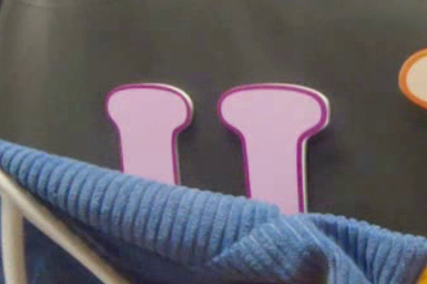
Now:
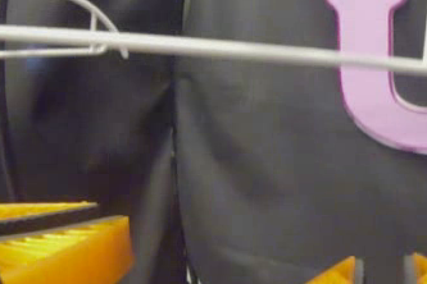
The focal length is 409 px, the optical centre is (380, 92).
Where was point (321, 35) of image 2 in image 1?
[104, 160]
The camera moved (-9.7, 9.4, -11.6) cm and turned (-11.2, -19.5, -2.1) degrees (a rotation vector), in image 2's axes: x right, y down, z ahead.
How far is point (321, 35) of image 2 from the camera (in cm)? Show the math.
In image 1: (104, 160)
Lens distortion: too large to triangulate
Depth ≈ 63.8 cm
